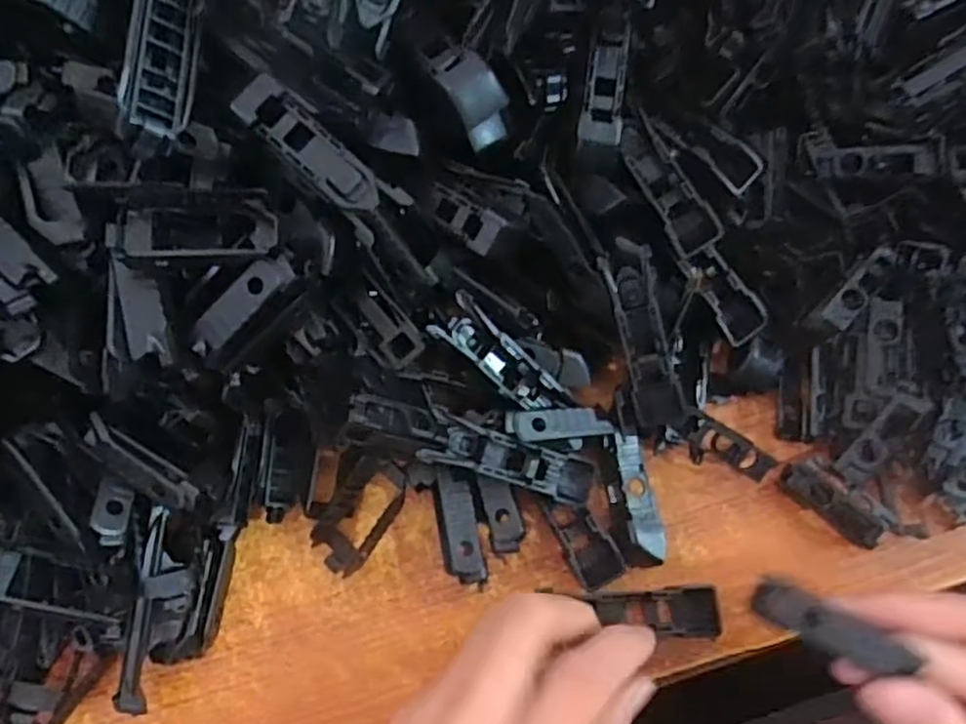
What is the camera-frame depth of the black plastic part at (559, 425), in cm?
27.1
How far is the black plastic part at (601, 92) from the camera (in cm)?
26.9
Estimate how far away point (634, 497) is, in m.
0.275
